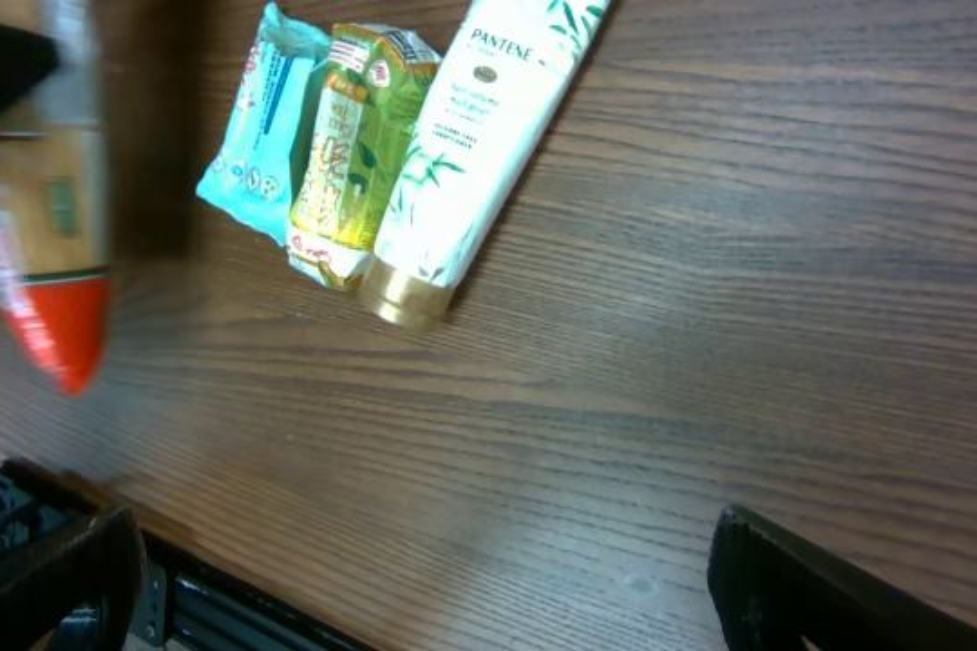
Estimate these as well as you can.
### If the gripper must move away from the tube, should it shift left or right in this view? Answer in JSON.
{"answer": "left"}

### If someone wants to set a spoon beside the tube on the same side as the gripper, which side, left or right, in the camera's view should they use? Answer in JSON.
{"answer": "left"}

